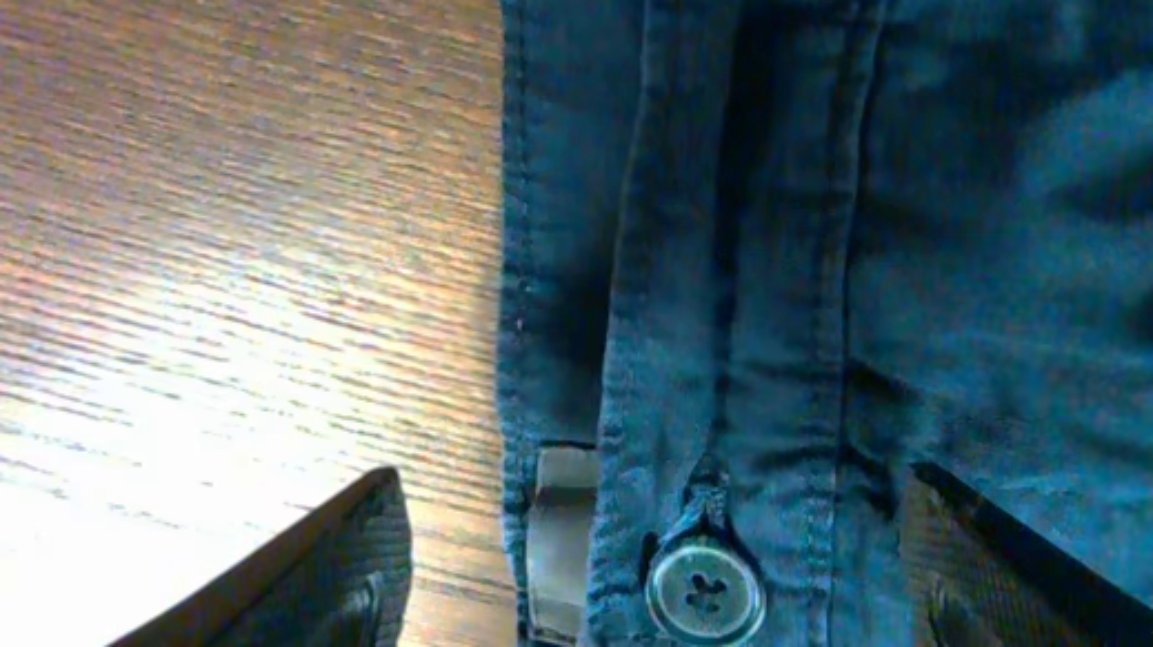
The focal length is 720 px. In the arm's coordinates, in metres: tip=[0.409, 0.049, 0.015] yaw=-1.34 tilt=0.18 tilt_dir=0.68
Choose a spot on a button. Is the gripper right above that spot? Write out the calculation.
Button: at (703, 588)
Spot straight below the gripper: (661, 449)
Gap right in the picture: about 0.007 m
Gap up in the picture: about -0.023 m
Picture right, in the arm's axes = (cos(yaw), sin(yaw)) = (cos(-1.34), sin(-1.34)) = (0.229, -0.973)
Picture up, in the arm's axes = (-sin(yaw), cos(yaw)) = (0.973, 0.229)
Move = gap right * picture right + gap up * picture up = 0.007 * (0.229, -0.973) + (-0.023) * (0.973, 0.229) = (-0.021, -0.012) m
Target = tip + move = (0.409, 0.049) + (-0.021, -0.012) = (0.388, 0.037) m
Distance to move = sqrt((-0.021)^2 + (-0.012)^2) = 0.024 m
Lined up (within 0.02 m)? 0.024 >= 0.02, so no
